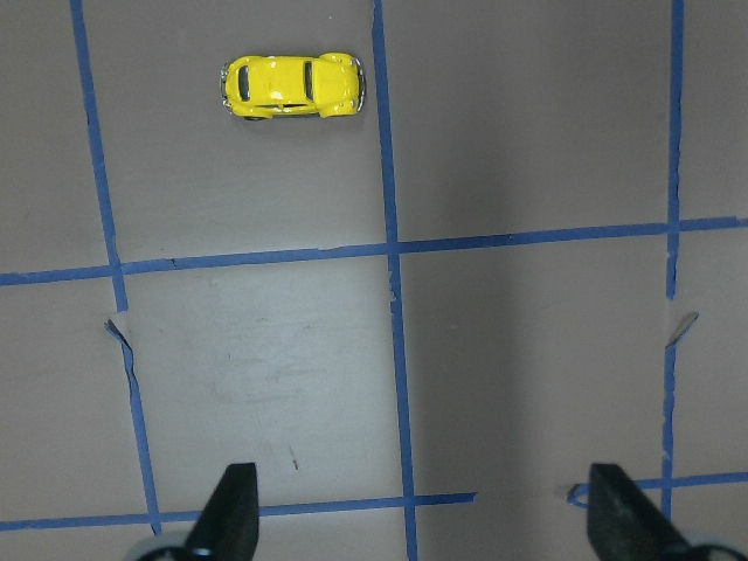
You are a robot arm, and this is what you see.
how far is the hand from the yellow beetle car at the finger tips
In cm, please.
33.9 centimetres

